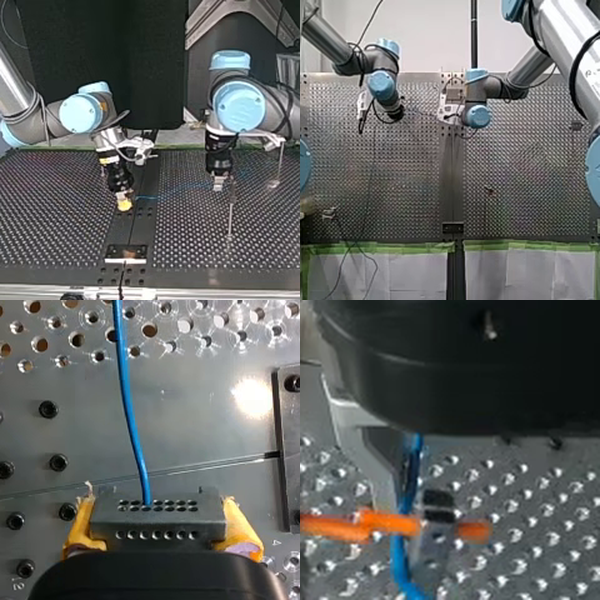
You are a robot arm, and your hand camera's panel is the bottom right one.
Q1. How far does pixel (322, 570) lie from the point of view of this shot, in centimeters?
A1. 29.7 cm

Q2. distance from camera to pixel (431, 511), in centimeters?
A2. 10.6 cm

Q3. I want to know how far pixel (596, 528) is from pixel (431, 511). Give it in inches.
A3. 9.9 in

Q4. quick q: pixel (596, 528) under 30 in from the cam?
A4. Yes

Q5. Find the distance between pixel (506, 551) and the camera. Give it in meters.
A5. 0.318 m

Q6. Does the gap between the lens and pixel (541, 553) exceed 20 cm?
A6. Yes

